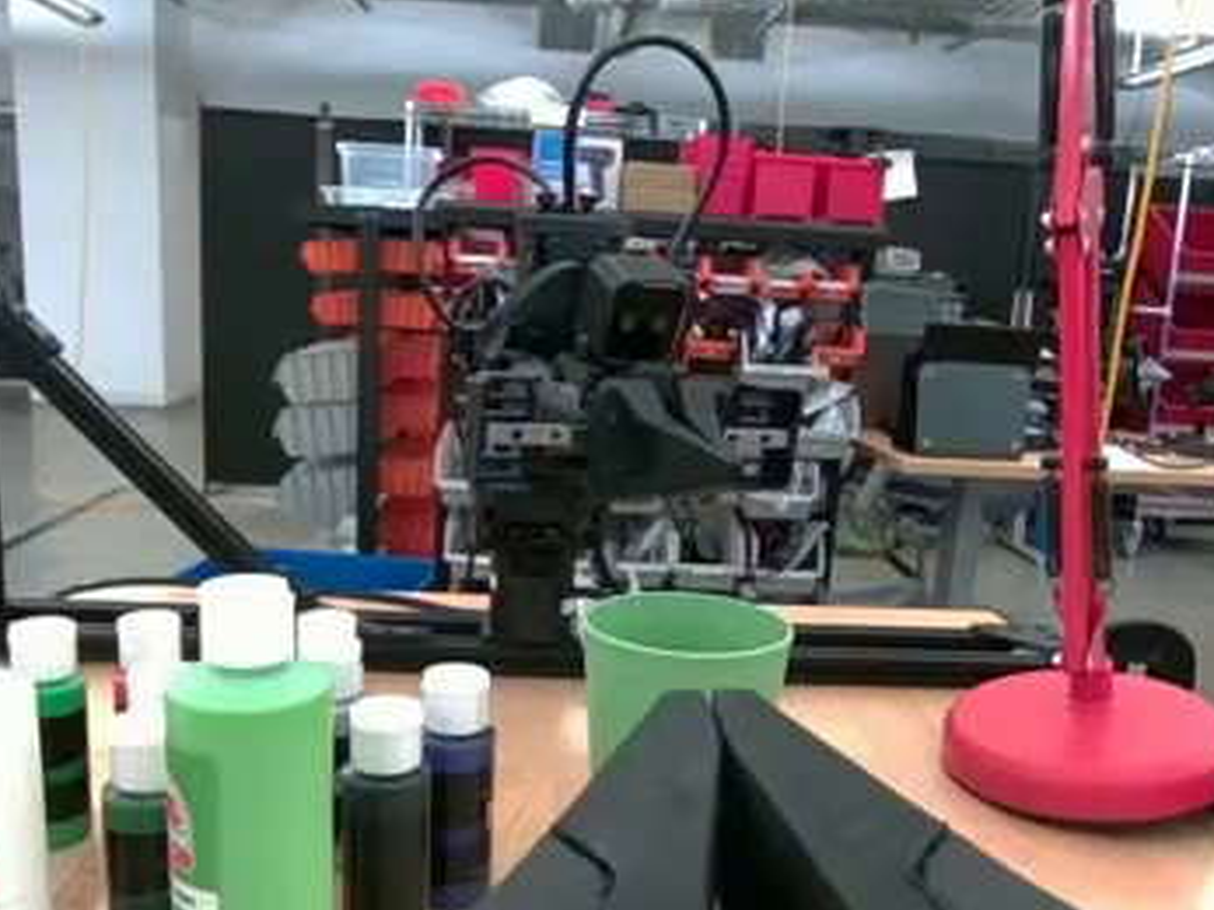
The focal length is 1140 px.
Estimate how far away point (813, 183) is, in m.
2.197
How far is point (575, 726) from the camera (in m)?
0.660
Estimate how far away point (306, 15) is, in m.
5.114
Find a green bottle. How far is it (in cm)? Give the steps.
Position in the image: (250, 698)
Endpoints: (170, 771), (328, 769)
Size in the image = sqrt((328 - 170)^2 + (771 - 769)^2) = 158 px
Actual size ≈ 4.5 cm
Depth = focal length * actual size / size in the image = 1140 * 4.5 / 158 = 32.5 cm
